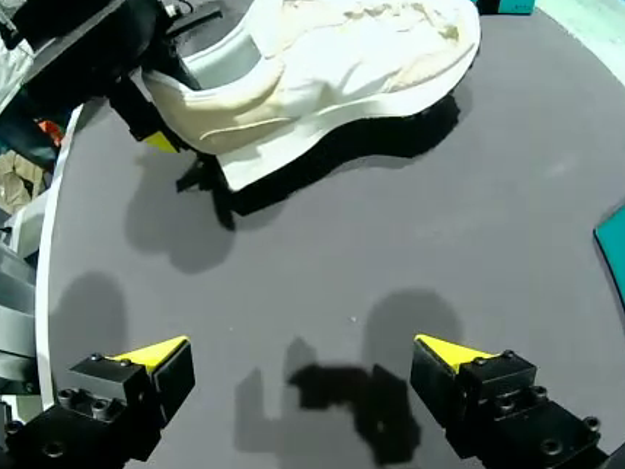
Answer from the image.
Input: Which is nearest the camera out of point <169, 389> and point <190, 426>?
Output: Point <169, 389> is in front.
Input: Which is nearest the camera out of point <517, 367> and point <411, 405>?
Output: Point <517, 367> is in front.
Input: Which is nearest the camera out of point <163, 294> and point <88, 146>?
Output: Point <163, 294> is in front.
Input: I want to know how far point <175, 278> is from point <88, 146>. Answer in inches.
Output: 12.4in
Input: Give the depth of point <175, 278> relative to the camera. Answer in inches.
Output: It's 10.4in away.
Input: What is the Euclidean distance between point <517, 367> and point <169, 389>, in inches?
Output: Around 4.1in.
